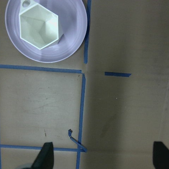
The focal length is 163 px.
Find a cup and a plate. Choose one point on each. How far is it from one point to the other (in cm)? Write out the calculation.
Cup: pixel (39, 27), depth ≈ 41.4 cm
Plate: pixel (72, 38), depth ≈ 42.1 cm
Gap across the image ≈ 8.7 cm
Depth gap = 42.1 - 41.4 = 0.7 cm
Distance = √(gap across the image² + depth gap²) = √(8.7² + 0.7²) = 8.7 cm
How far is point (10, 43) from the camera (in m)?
0.429
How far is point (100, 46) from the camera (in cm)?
43.4
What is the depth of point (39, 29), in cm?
41.6
